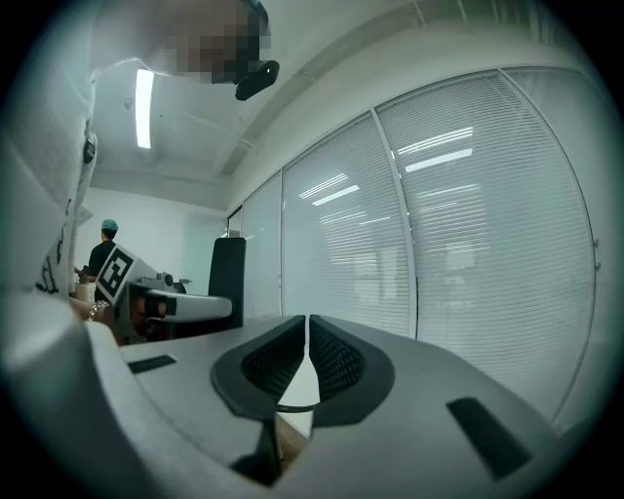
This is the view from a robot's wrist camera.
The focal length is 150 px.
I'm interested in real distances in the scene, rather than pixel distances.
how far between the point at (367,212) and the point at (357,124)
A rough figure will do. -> roughly 76 centimeters
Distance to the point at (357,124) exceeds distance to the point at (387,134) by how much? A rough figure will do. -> roughly 16 centimeters
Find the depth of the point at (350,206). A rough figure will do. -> roughly 95 centimeters
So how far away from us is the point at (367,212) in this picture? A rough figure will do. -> roughly 87 centimeters
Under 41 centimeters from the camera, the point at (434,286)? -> no
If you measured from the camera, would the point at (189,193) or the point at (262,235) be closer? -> the point at (262,235)
